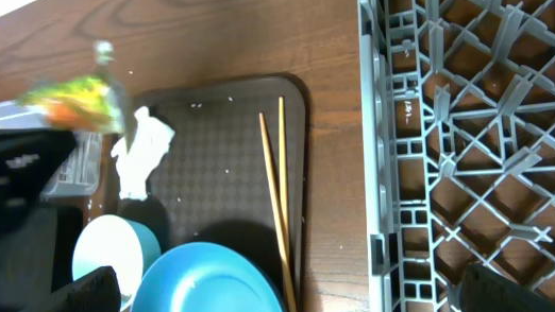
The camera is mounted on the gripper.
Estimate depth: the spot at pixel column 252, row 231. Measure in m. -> approximately 0.399 metres
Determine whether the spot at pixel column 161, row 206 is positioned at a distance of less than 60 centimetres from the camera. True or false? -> true
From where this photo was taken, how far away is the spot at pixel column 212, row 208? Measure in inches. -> approximately 16.8 inches
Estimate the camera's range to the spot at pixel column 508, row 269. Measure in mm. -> approximately 288 millimetres
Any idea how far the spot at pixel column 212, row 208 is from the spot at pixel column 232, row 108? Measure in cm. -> approximately 12.7 centimetres
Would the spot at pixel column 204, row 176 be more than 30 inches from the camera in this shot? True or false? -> false
